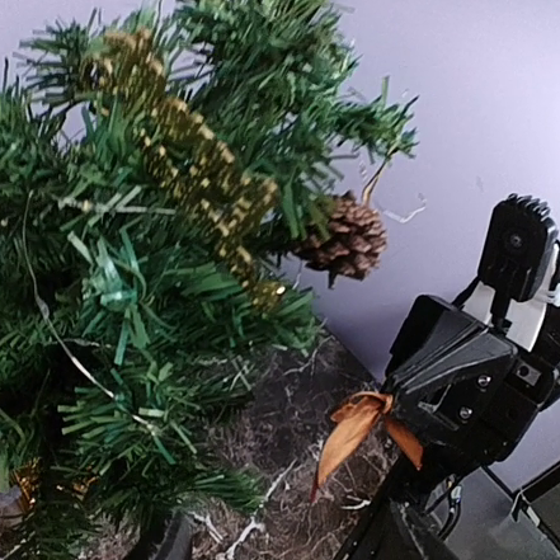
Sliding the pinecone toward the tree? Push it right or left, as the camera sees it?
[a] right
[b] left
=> b
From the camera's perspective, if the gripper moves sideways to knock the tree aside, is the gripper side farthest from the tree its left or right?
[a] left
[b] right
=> b
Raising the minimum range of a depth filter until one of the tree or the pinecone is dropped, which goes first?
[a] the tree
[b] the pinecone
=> a
